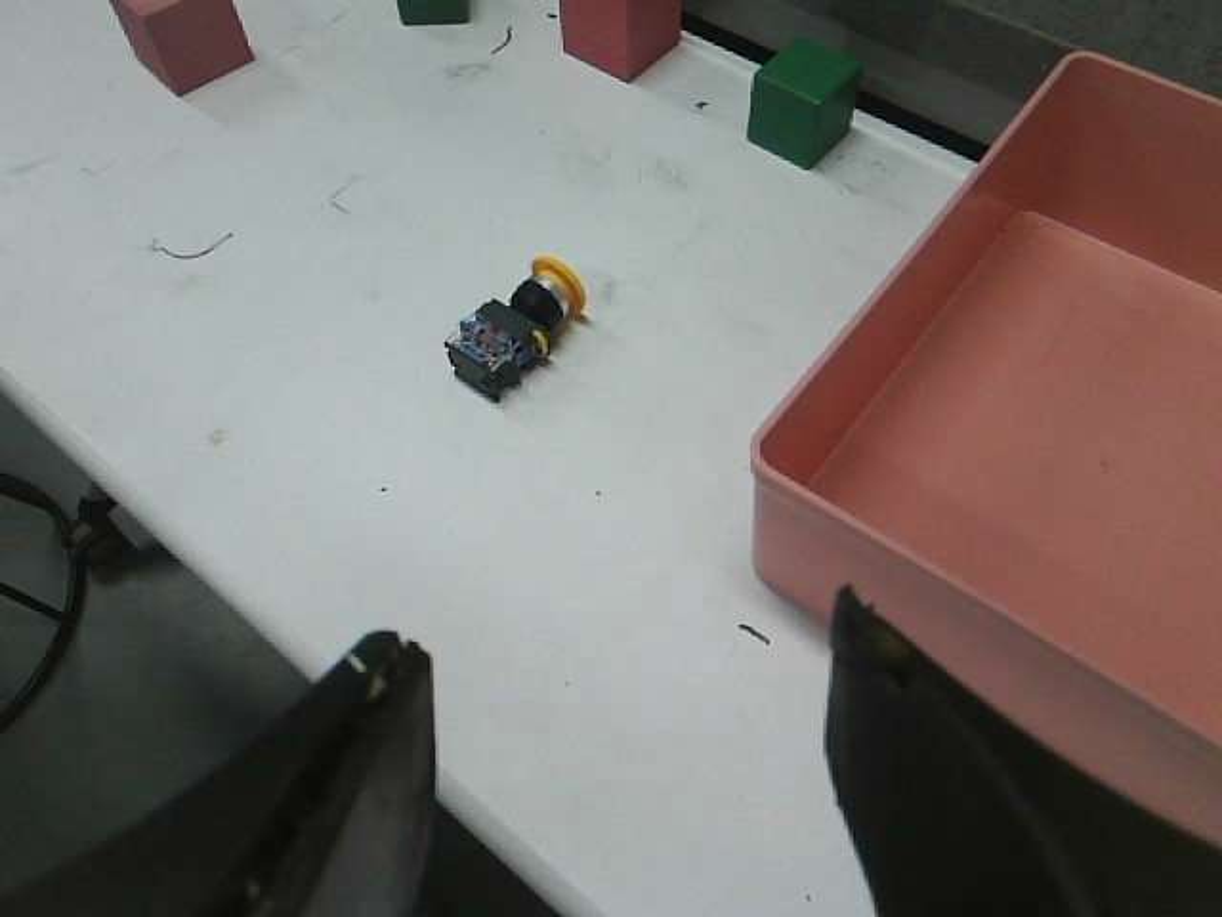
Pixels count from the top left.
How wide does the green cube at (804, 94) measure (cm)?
My estimate is 6.7 centimetres.

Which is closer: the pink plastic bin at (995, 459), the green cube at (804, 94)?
The pink plastic bin, it seems.

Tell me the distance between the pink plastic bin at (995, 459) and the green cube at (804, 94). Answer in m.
That's roughly 0.239 metres.

